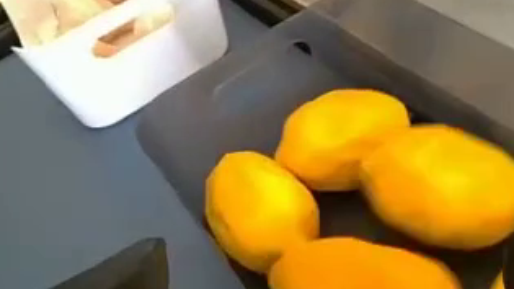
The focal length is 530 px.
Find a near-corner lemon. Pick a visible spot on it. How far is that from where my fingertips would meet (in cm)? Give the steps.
Where the fingertips would meet: at (333, 264), depth ≈ 10.9 cm
Near-corner lemon: at (260, 206), depth ≈ 23.6 cm
Forward = object depth - fingertip depth = 23.6 - 10.9 = 12.7 cm
Right of the fingertips ≈ -2.0 cm
Down from the fingertips ≈ -0.4 cm
Distance = sqrt(forward^2 + right^2 + down^2) = sqrt(12.7^2 + (-2.0)^2 + (-0.4)^2) = 12.9 cm
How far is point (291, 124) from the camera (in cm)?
27.9
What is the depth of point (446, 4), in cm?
179.1
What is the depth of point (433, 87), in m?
0.27
